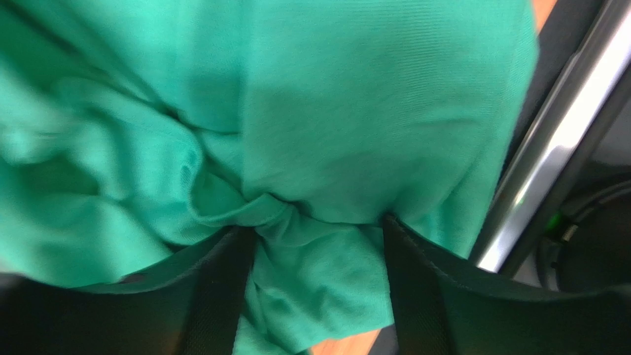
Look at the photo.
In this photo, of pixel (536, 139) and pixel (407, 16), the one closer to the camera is pixel (407, 16).
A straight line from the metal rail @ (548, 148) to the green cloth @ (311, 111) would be 97 millimeters long.
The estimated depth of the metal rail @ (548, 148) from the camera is 129 millimeters.
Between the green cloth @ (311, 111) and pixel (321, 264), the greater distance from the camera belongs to pixel (321, 264).
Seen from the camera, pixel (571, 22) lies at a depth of 123 millimeters.
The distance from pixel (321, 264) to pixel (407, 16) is 104 millimeters.
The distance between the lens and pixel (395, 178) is 131 millimeters.
